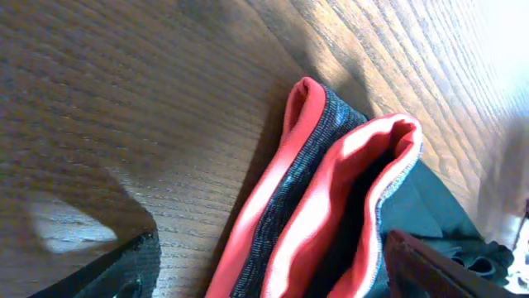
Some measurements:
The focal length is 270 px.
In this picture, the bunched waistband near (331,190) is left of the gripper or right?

Right for the bunched waistband near (331,190).

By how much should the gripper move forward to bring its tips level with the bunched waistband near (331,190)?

1.8 cm in the pointing direction.

